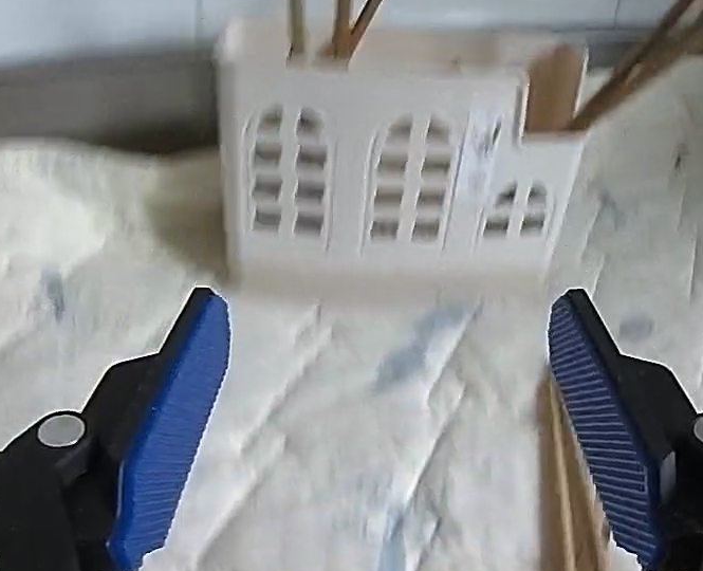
what is distance of the white holder at x=400, y=180 to the camera Approx. 0.321m.
How far into the scene is the point at x=603, y=538, counting from the camera? Approx. 0.255m.
So how far is the point at x=57, y=18 from the white holder at x=400, y=180? Approx. 0.224m.
dist the point at x=690, y=128 to the point at x=263, y=184? Approx. 0.414m.
How far apart are the point at x=615, y=131 and the point at x=690, y=38 in real space, point to point? Approx. 0.231m.
Relative to the camera, is the point at x=692, y=474 farther off than the point at x=690, y=38? (yes/no) No.
in the picture how much farther away the point at x=615, y=131 is than the point at x=57, y=18 Approx. 0.153m.
